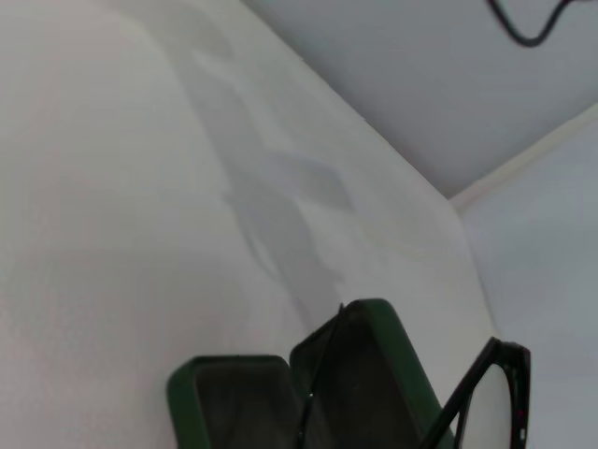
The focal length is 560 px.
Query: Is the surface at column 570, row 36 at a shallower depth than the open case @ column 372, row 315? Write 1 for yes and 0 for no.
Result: 0
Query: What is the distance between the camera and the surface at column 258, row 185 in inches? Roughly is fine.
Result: approx. 14 inches
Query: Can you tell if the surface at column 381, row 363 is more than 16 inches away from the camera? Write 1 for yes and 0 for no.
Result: 0
